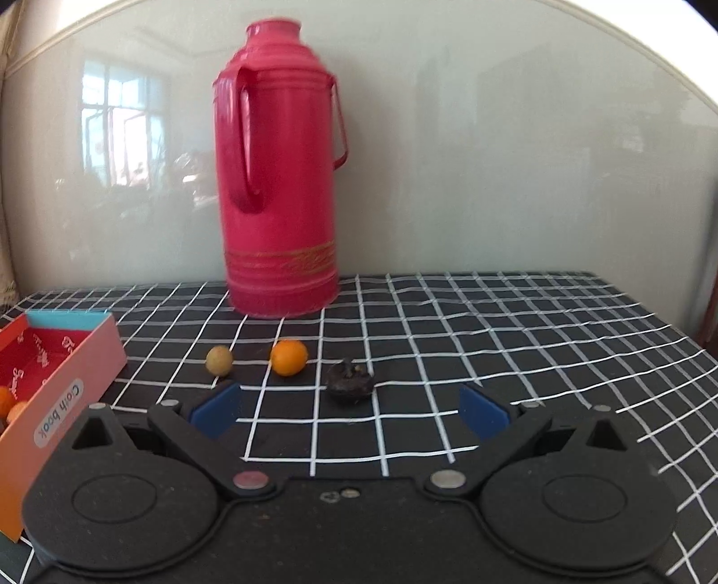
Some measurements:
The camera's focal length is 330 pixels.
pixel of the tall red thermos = (x=281, y=188)
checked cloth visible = True
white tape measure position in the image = Can't see any white tape measure
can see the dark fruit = True
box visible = True
